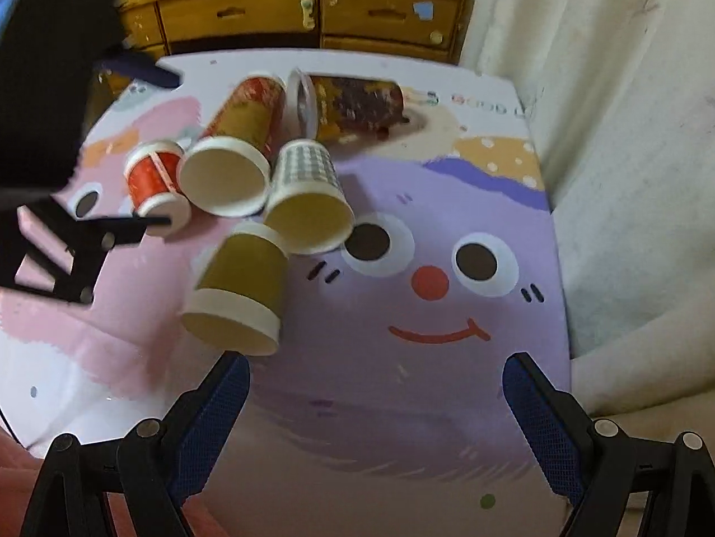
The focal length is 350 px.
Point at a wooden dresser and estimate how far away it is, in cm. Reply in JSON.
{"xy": [306, 10], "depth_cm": 91.0}
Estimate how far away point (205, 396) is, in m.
0.085
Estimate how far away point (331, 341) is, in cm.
29.3
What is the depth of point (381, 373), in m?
0.284
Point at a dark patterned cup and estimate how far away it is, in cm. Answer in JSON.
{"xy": [356, 102], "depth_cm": 35.5}
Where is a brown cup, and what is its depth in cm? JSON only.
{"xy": [239, 285], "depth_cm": 24.1}
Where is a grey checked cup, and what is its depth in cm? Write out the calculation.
Pixel: (309, 195)
Opposite edges: (262, 215), (340, 184)
Size in pixels = sqrt((340 - 262)**2 + (215 - 184)**2) = 84 px
Actual size ~ 7.3 cm
Depth = focal length * actual size / size in pixels = 350 * 7.3 / 84 = 30.4 cm
